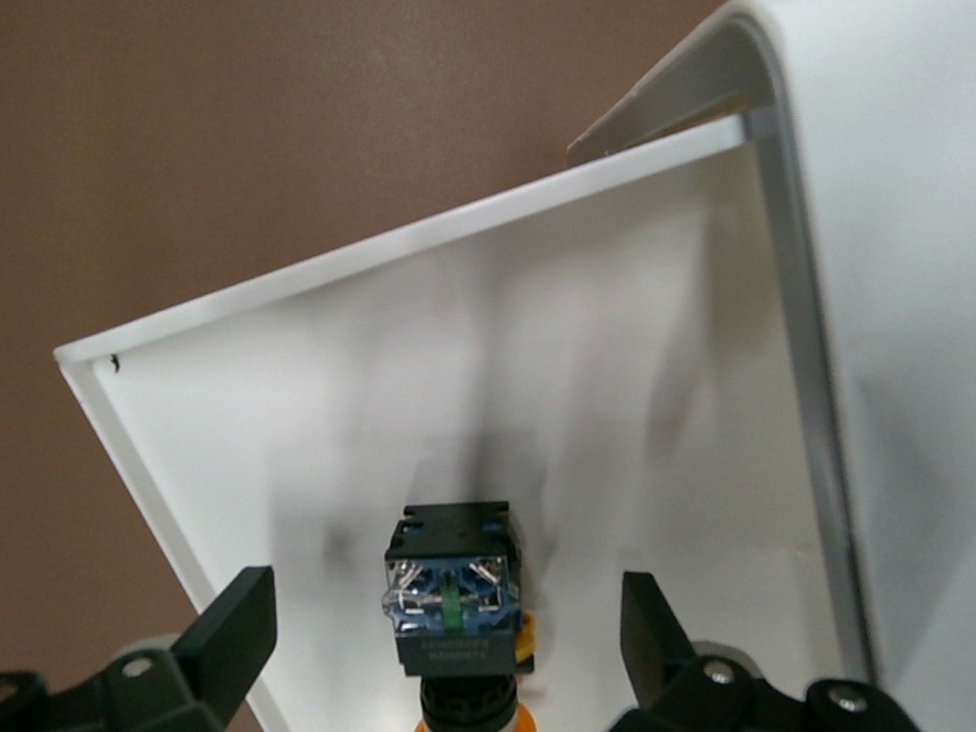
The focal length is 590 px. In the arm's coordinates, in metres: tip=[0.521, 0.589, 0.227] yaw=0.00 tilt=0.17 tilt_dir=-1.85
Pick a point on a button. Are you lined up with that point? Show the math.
Button: at (453, 612)
Spot straight below the gripper: (452, 583)
Offset right in the image ≈ 0.000 m
Offset up in the image ≈ -0.006 m
Image right, in the arm's axes = (cos(yaw), sin(yaw)) = (cos(0.00), sin(0.00)) = (1.000, 0.000)
Image up, in the arm's axes = (-sin(yaw), cos(yaw)) = (0.000, 1.000)
Move = offset right × image right + offset up × image up = 0.000 × (1.000, 0.000) + (-0.006) × (0.000, 1.000) = (0.000, -0.006) m
Goal = tip + move = (0.521, 0.589) + (0.000, -0.006) = (0.521, 0.583) m
Distance to move = √(0.000² + (-0.006)²) = 0.006 m
Lined up (within 0.02 m)? 0.006 < 0.02, so yes
